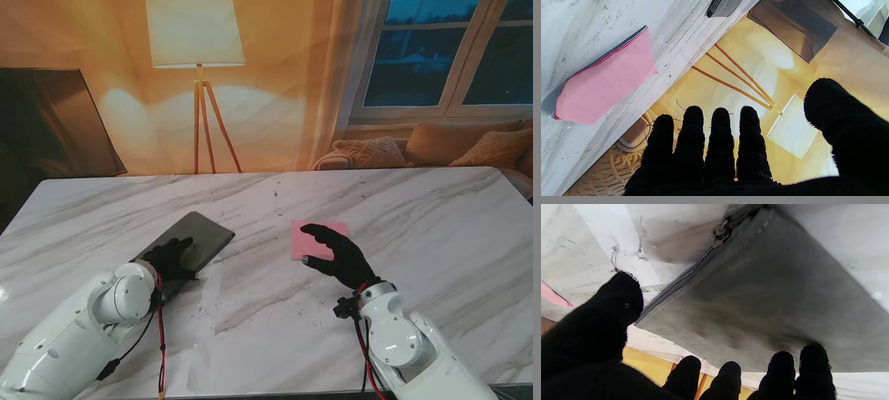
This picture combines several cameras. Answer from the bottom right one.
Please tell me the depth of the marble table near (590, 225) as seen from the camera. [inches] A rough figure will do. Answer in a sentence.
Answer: From where the picture was taken, the marble table near (590, 225) is about 5 inches away.
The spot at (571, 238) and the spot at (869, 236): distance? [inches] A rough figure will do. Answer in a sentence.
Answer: As the crow flies, the spot at (571, 238) to the spot at (869, 236) is 8 inches.
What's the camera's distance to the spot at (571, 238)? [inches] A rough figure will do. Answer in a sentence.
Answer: As far as I can tell, the spot at (571, 238) is 6 inches from the camera.
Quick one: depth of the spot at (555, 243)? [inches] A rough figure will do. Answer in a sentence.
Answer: The image puts the spot at (555, 243) at a depth of 6 inches.
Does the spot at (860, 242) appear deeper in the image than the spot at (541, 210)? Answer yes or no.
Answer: no
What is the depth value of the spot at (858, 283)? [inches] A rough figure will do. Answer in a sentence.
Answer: Seen from the camera, the spot at (858, 283) lies at a depth of 4 inches.
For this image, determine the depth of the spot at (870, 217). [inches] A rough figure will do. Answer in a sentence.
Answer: As far as I can tell, the spot at (870, 217) is 3 inches from the camera.
